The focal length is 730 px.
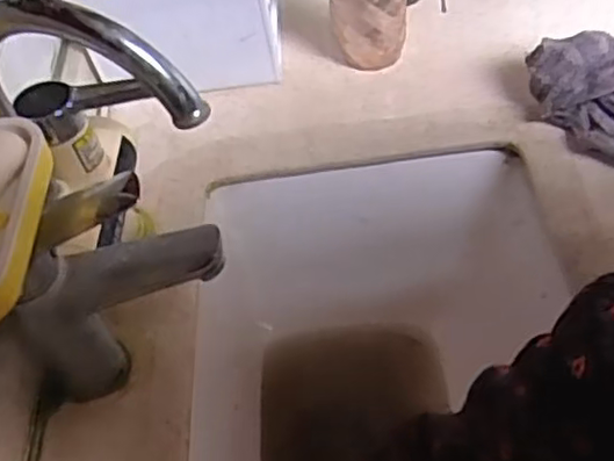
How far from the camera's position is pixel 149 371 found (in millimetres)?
535

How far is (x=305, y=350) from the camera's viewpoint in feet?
2.278

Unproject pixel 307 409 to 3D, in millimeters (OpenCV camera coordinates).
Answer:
(2, 162, 664)

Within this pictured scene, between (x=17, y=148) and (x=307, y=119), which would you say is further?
(x=307, y=119)

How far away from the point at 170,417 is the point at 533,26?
1.706 ft

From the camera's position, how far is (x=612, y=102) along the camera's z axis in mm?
601

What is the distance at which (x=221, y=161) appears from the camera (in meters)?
0.677

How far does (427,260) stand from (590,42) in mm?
246

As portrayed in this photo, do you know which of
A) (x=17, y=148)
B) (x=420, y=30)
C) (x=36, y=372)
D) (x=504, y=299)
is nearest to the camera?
(x=17, y=148)

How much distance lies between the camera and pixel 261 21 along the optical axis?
2.219 ft

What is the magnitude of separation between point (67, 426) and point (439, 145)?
38.4cm

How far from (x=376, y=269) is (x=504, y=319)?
13.1 centimetres

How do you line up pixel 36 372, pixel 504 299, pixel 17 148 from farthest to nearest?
pixel 504 299 → pixel 36 372 → pixel 17 148

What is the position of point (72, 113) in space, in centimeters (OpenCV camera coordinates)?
(-15.9, -8.0, 51.7)

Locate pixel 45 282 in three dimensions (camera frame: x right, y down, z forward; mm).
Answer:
(-154, 31, 452)

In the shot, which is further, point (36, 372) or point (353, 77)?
point (353, 77)

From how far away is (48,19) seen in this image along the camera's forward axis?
0.367m

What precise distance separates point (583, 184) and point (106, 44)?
1.316 feet

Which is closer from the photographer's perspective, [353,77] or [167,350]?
[167,350]

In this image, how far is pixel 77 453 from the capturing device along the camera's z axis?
503mm

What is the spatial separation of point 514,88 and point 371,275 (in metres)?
0.226

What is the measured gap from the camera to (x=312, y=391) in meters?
0.673

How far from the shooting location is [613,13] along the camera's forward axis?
97.7 centimetres
